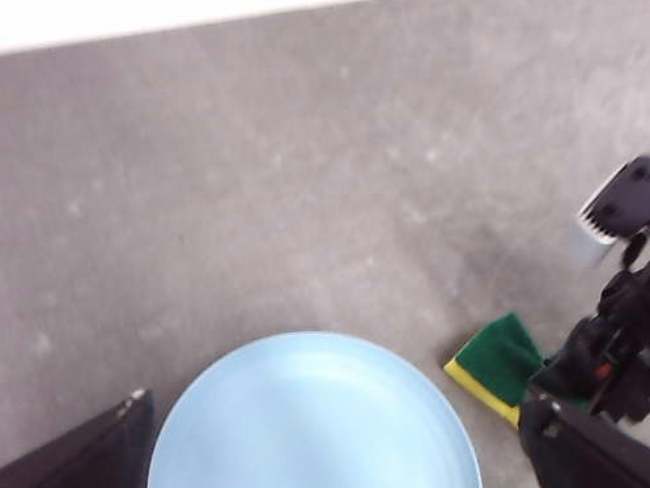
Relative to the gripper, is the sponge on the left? No.
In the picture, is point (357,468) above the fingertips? No.
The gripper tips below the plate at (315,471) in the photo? No.
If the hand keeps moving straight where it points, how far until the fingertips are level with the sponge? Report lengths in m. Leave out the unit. 0.267
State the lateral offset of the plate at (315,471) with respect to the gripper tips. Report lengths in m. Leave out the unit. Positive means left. 0.014
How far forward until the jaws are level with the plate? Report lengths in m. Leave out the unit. 0.202
